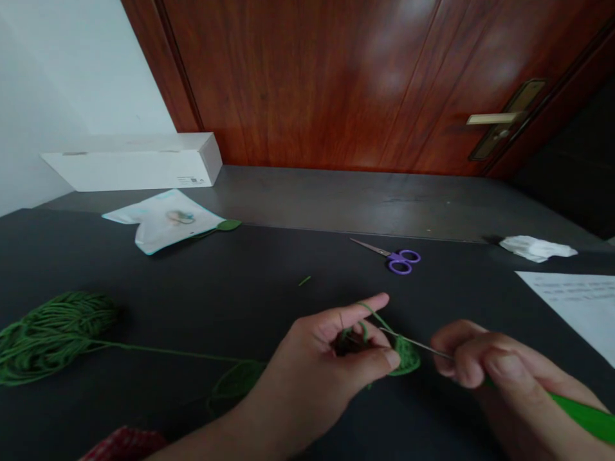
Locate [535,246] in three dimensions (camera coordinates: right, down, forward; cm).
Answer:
(37.3, 3.4, 35.7)

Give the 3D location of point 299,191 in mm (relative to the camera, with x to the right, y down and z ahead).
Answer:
(-23, -145, 561)

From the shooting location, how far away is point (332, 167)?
2.333 feet

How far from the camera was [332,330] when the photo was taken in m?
0.158

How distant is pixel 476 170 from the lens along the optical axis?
0.694 metres

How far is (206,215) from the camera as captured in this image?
0.421 metres

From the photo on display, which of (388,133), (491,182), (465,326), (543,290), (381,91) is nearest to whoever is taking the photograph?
(465,326)

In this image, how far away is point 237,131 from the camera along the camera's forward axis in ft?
2.052

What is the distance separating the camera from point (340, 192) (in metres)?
0.563

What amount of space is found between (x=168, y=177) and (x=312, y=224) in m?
0.416

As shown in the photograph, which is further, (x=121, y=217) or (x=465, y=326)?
(x=121, y=217)

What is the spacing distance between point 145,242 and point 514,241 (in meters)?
0.635

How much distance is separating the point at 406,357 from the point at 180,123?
869mm

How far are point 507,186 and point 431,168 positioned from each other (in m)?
0.217

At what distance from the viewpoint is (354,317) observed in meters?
0.168

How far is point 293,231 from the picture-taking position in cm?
37.2

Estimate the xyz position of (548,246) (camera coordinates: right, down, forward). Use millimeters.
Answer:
(398, 34, 362)

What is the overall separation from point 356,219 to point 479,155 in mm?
538

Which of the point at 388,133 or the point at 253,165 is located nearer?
the point at 388,133

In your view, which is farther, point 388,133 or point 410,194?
point 388,133

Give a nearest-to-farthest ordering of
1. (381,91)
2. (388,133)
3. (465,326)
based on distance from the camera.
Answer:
1. (465,326)
2. (381,91)
3. (388,133)

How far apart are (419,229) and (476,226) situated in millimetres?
123

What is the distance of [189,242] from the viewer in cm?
35.5
